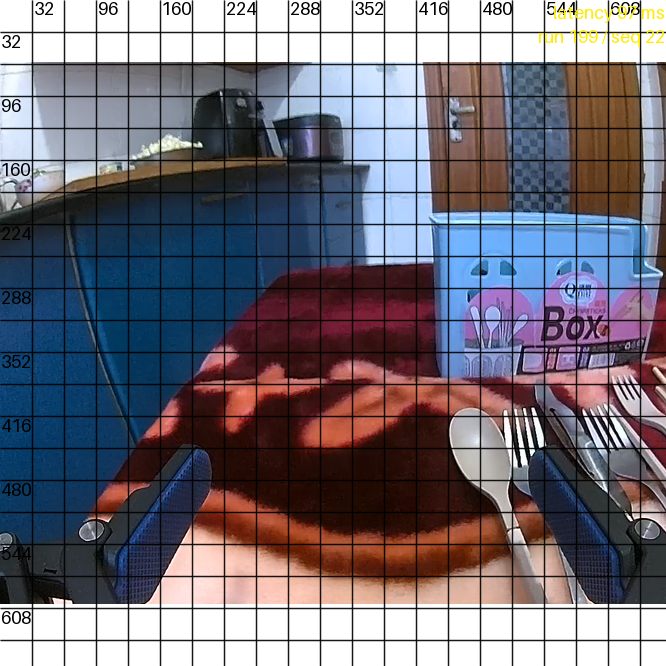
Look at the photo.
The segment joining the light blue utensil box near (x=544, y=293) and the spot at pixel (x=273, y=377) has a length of 22.0 cm.
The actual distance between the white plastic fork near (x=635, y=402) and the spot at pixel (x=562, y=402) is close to 5.5 cm.
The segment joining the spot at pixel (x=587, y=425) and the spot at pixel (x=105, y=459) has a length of 65.3 cm.
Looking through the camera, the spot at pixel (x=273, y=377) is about 31.5 cm away.
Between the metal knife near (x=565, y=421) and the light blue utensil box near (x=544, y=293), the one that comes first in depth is the metal knife.
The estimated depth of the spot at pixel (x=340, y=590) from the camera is 12.3 cm.
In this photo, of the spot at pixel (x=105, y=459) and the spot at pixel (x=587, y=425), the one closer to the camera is the spot at pixel (x=587, y=425).
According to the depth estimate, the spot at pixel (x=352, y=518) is 15.7 cm from the camera.
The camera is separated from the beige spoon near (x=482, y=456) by 16.9 cm.
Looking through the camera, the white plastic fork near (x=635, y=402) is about 18.8 cm away.
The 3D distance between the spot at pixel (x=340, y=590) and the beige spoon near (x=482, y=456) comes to 9.5 cm.
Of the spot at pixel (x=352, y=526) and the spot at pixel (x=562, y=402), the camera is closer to the spot at pixel (x=352, y=526).
